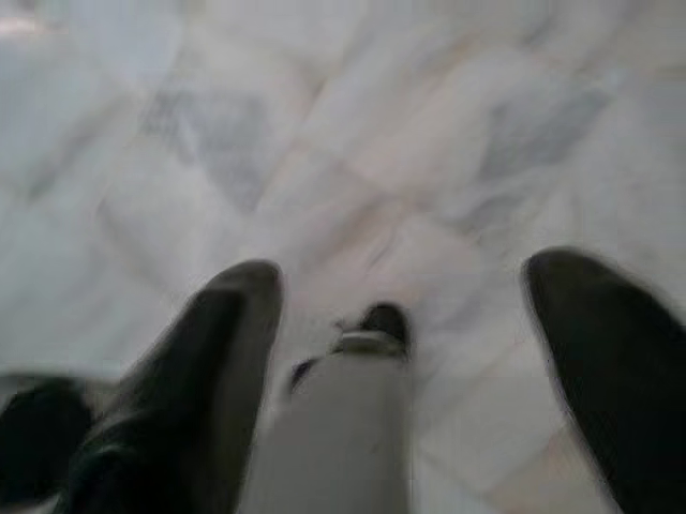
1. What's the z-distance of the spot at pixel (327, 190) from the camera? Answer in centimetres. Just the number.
64
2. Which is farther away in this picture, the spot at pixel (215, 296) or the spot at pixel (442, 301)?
spot at pixel (442, 301)
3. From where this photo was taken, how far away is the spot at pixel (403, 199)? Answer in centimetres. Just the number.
61
